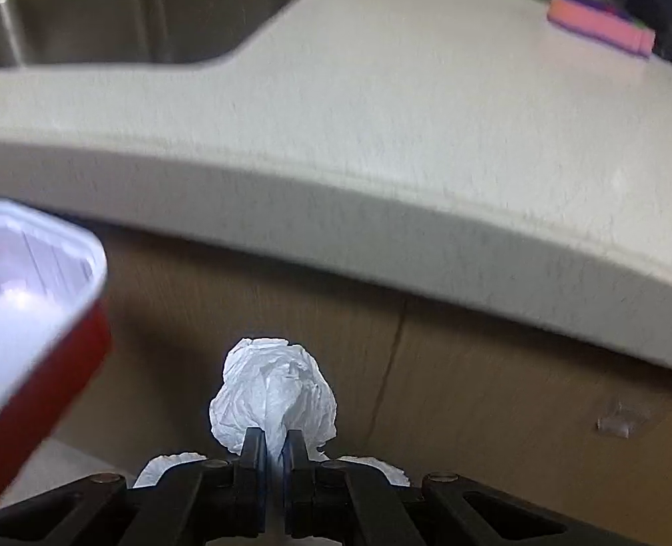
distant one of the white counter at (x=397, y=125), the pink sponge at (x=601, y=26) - The pink sponge.
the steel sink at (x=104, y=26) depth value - 66.6 cm.
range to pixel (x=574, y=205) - 21.2 cm.
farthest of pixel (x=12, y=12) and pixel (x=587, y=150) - Pixel (x=12, y=12).
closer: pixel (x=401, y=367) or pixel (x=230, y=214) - Pixel (x=230, y=214).
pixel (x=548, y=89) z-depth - 29.8 cm.
